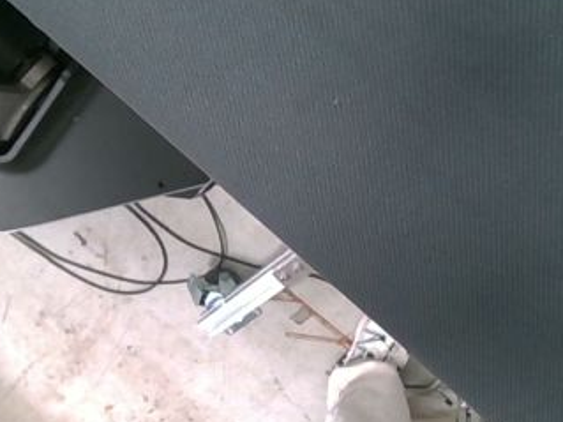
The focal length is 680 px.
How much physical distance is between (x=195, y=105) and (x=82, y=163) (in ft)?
2.46

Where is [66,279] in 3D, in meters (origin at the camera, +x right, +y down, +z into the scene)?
(-0.495, 0.156, 1.523)

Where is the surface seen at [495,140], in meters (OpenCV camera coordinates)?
(0.049, -0.016, 0.168)

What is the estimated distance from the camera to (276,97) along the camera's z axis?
0.560 ft

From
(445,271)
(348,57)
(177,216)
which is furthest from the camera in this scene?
(177,216)

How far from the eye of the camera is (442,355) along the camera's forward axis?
0.657 feet

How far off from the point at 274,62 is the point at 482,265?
7.5 centimetres

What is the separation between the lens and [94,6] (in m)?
0.17

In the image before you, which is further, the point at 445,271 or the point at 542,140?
the point at 445,271

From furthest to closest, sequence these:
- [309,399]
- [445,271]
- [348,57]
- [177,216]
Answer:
[309,399]
[177,216]
[445,271]
[348,57]

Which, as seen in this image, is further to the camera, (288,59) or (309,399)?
(309,399)

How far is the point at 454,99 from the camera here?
6.47 inches

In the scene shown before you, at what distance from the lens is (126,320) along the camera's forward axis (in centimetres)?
155.8

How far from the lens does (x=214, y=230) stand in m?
1.38

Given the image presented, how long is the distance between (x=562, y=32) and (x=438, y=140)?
3.3cm

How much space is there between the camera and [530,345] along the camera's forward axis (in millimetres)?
194

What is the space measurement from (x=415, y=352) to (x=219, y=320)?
1.10 meters

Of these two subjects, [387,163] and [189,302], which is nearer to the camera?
[387,163]

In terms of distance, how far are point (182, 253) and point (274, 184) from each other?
4.145 ft

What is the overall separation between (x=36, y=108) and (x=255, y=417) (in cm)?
107.3

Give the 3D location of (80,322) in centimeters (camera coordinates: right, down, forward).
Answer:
(-48.5, 26.6, 158.9)

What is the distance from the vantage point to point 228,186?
186 mm

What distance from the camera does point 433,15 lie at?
15.6cm
